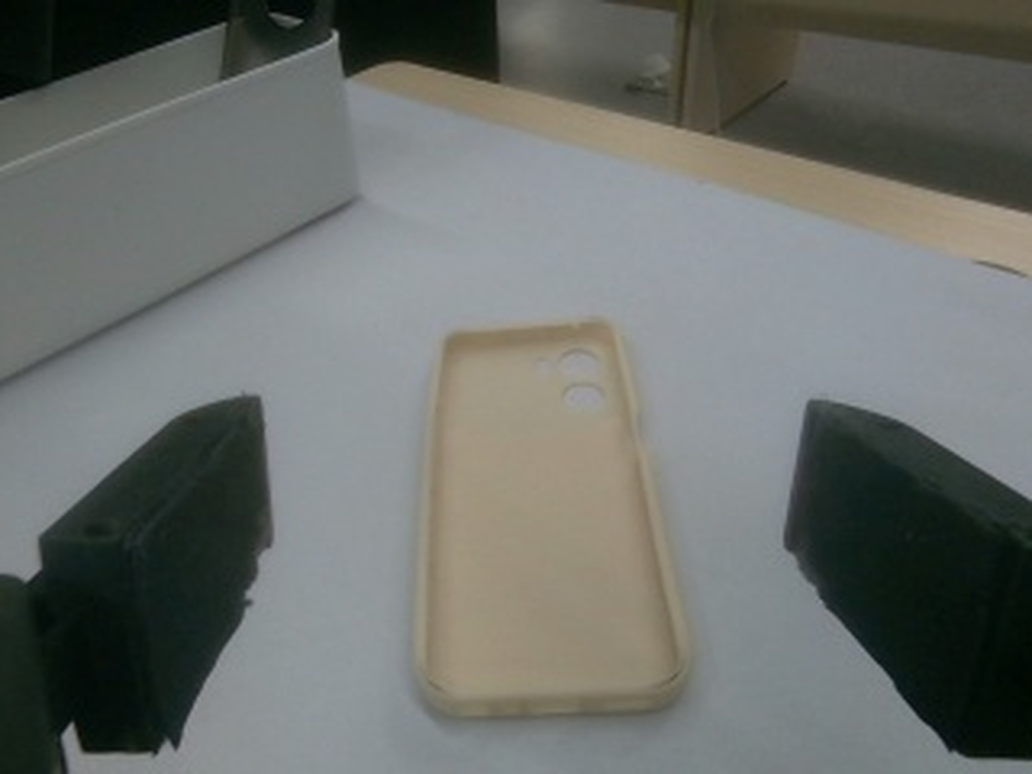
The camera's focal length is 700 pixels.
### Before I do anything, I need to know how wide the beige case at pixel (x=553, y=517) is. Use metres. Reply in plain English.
The estimated width of the beige case at pixel (x=553, y=517) is 0.08 m.

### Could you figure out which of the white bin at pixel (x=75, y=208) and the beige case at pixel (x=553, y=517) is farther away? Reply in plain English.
Of the white bin at pixel (x=75, y=208) and the beige case at pixel (x=553, y=517), the one farther from the camera is the white bin.

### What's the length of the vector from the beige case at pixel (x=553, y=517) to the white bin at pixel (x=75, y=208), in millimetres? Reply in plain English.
Going straight from the beige case at pixel (x=553, y=517) to the white bin at pixel (x=75, y=208) covers 259 mm.

